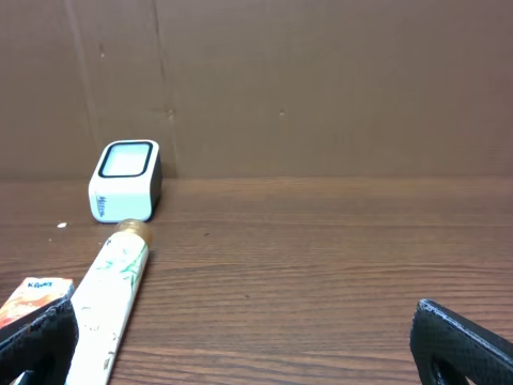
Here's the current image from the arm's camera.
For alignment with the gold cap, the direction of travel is left.
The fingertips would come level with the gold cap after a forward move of 11.6in.
